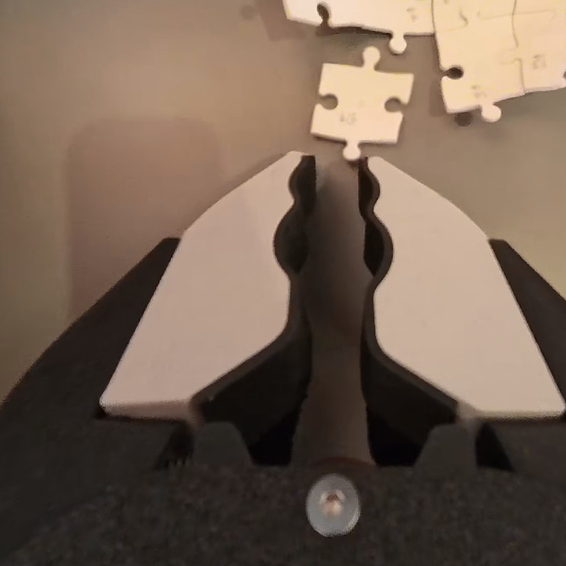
The point at x=57, y=116 has a depth from the camera of 15.5 cm.
Measured from the camera, the point at x=498, y=99 is 12.1 cm away.
The distance between the camera and the point at x=133, y=23 comes out to 14.8 cm.
Of the two, the point at x=13, y=7 and the point at x=189, y=360, the farther is the point at x=13, y=7.
Straight-line distance, the point at x=498, y=99 to the point at x=133, y=23: 12.6 cm.
